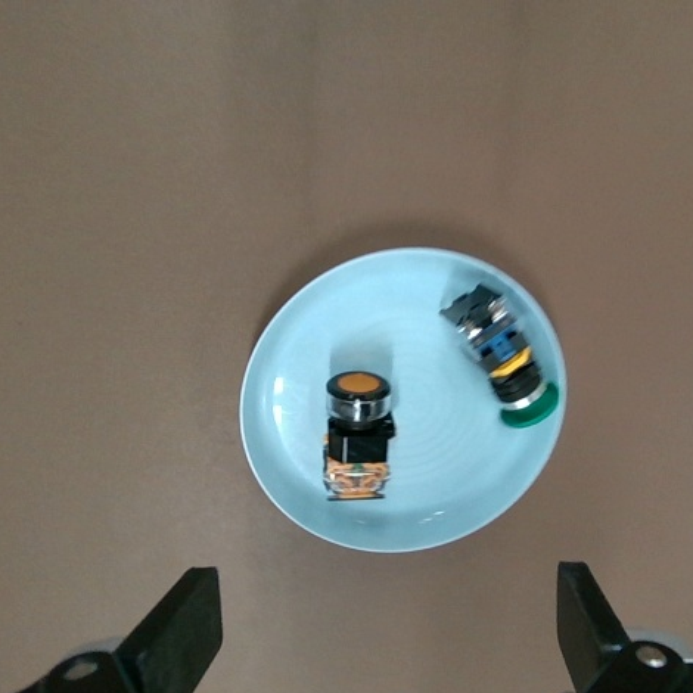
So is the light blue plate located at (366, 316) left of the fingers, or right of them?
Left
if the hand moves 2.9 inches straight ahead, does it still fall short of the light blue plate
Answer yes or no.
Yes
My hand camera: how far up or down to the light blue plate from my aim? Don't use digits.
Three inches up
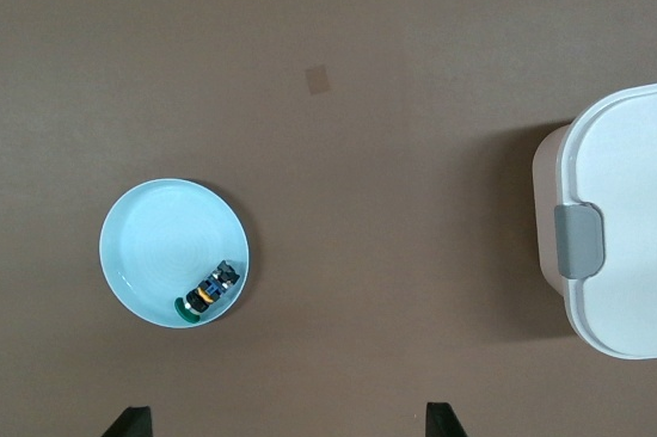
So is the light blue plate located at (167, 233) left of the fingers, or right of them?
Left
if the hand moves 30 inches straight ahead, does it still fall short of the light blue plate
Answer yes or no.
No
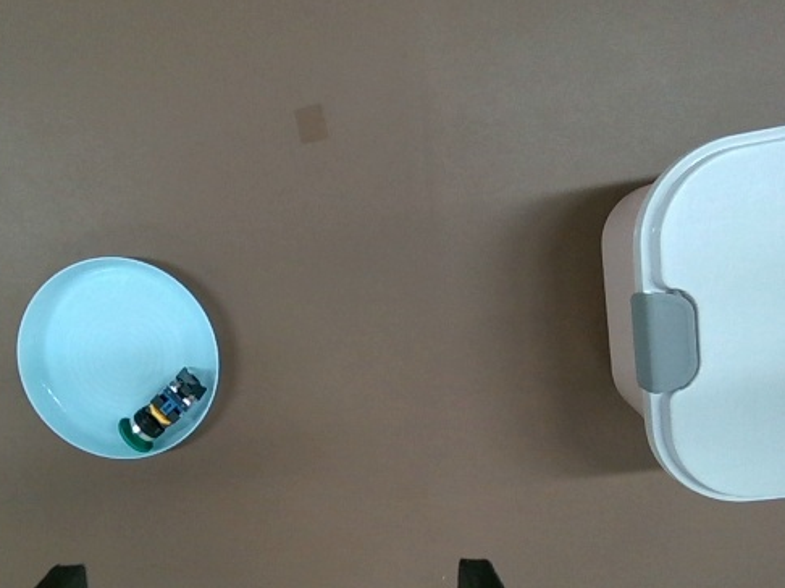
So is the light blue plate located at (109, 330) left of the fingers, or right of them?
Left
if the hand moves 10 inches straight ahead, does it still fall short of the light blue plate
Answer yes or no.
Yes
